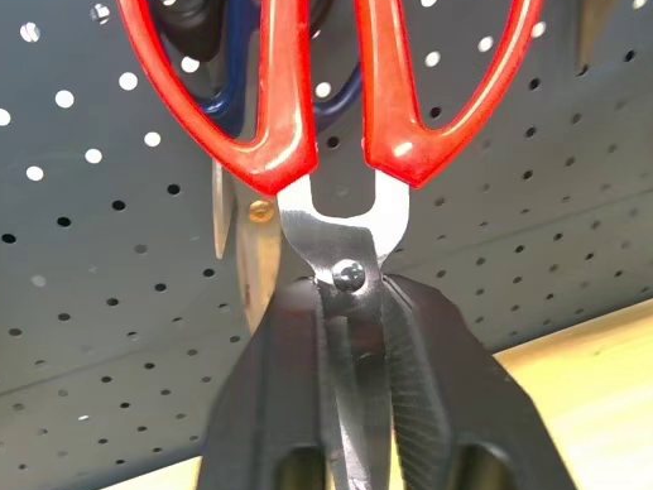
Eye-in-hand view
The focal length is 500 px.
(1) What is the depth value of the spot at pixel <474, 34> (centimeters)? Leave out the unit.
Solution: 20.1
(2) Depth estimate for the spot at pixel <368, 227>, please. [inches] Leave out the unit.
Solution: 4.2
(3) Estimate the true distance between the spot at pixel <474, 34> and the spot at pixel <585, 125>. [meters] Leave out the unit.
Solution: 0.081
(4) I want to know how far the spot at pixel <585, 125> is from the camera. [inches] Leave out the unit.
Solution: 9.5
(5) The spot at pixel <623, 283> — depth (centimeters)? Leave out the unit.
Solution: 32.0
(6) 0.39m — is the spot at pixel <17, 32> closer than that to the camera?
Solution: Yes.
